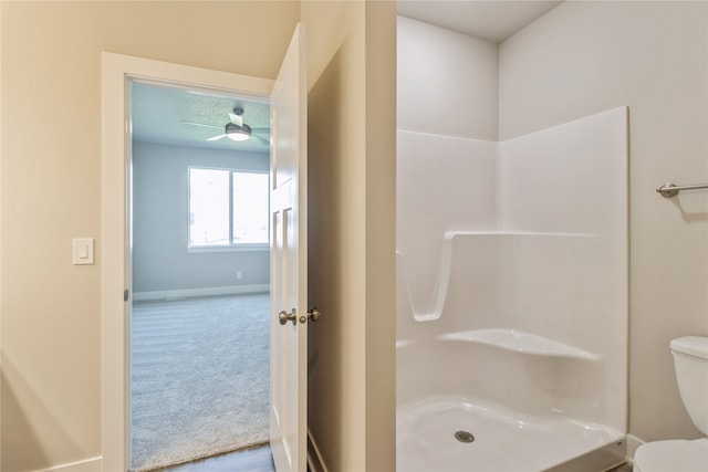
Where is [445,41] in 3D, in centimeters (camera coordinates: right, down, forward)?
(64, -137, 228)

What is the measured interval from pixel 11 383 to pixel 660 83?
133 inches

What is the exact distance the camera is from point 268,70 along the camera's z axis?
1.79 metres

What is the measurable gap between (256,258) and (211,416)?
4051mm

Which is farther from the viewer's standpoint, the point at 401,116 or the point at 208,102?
the point at 208,102

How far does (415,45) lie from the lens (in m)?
2.19

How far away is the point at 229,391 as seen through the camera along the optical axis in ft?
8.09

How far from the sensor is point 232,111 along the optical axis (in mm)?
3691

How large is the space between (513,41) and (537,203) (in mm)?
1206

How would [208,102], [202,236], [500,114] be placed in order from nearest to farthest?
[500,114] < [208,102] < [202,236]

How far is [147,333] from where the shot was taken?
12.4ft

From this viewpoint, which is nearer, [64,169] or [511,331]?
[64,169]

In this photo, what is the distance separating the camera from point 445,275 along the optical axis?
2229mm

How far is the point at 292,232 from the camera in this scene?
1290 mm

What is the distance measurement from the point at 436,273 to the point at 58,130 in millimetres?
2189

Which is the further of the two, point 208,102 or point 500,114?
point 208,102

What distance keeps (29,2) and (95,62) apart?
0.32m

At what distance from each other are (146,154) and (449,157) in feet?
16.3

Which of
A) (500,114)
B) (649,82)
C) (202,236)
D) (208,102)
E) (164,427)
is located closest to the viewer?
(649,82)

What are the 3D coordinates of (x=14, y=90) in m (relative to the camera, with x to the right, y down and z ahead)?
(-1.48, -0.64, 1.41)

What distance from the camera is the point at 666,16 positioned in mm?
1581

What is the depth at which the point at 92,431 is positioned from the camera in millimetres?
1553

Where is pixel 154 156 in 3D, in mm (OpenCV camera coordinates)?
(-3215, -1283, 5219)
